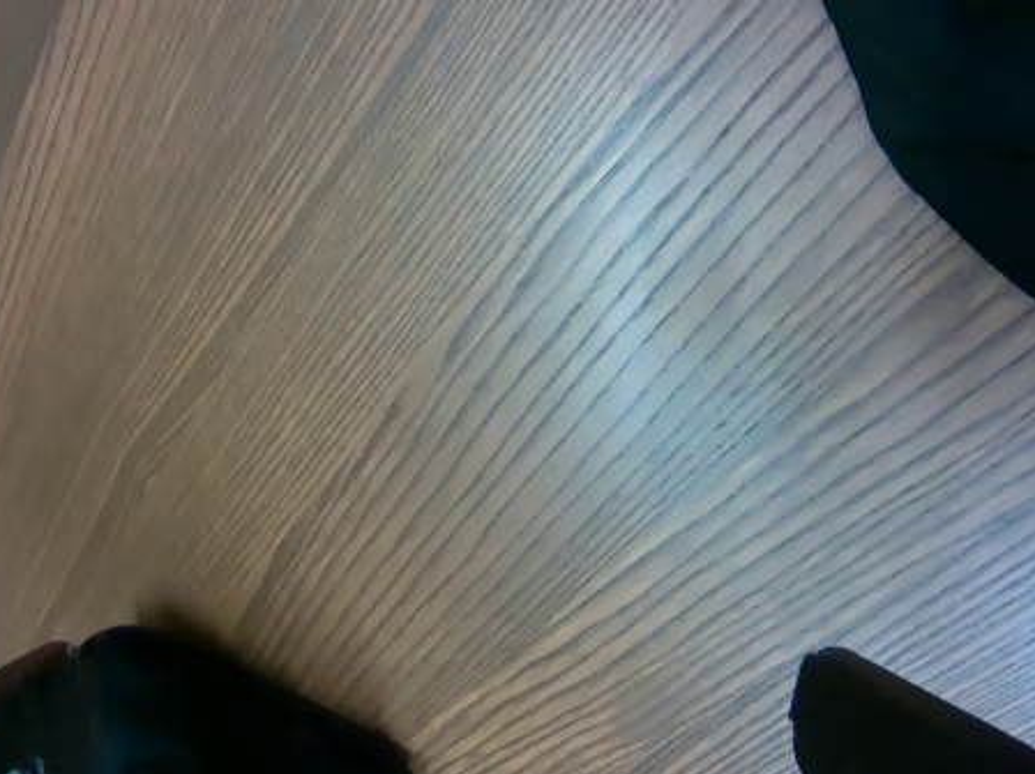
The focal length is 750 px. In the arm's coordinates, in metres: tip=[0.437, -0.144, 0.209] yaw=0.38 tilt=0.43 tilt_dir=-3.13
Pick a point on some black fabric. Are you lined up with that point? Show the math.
Black fabric: at (1026, 90)
Where the gripper would land: (666, 360)
Error right in the image ≈ 0.097 m
Error up in the image ≈ 0.091 m
Image right, in the arm's axes = (cos(yaw), sin(yaw)) = (cos(0.38), sin(0.38)) = (0.929, 0.371)
Image up, in the arm's axes = (-sin(yaw), cos(yaw)) = (-0.371, 0.929)
Move = error right · image right + error up · image up = 0.097 · (0.929, 0.371) + 0.091 · (-0.371, 0.929) = (0.056, 0.121) m
Goal = tip + move = (0.437, -0.144) + (0.056, 0.121) = (0.493, -0.023) m
Length of the move = √(0.056² + 0.121²) = 0.133 m
Lined up (within 0.02 m)? 0.133 ≥ 0.02, so no
